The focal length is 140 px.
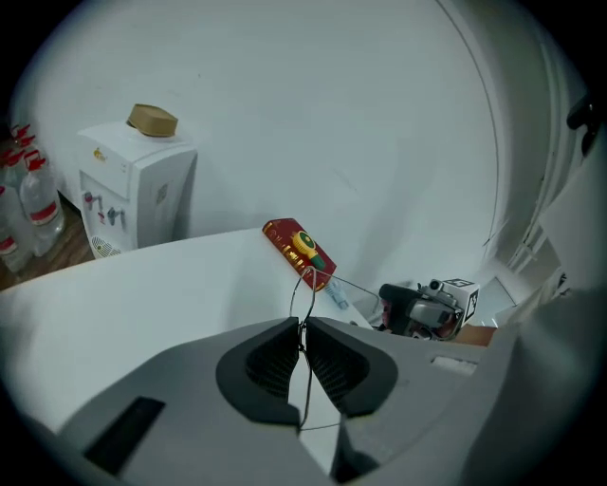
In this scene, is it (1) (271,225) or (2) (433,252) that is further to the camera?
(2) (433,252)

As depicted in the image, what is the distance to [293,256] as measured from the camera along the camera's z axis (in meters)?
0.46

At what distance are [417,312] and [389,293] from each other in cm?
8.4

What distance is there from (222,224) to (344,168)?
60.3 centimetres

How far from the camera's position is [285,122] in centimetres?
40.8

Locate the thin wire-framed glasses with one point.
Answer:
(308,391)

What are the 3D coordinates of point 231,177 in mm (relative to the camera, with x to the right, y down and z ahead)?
(-284, -264, 506)

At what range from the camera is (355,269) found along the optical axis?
0.95m

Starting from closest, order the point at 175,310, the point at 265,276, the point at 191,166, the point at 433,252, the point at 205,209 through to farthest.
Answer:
the point at 175,310, the point at 265,276, the point at 191,166, the point at 205,209, the point at 433,252

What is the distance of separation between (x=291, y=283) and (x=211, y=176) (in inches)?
20.33

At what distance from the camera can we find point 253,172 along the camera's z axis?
19.91 inches

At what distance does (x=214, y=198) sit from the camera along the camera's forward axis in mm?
545

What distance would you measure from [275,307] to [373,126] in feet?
2.31

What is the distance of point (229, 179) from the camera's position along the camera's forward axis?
1.668ft

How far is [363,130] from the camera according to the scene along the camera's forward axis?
17.27 inches

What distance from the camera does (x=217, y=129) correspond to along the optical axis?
1.254 feet

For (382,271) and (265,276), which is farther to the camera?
(382,271)

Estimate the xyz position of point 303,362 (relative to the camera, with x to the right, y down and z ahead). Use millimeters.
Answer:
(2, 268, 271)
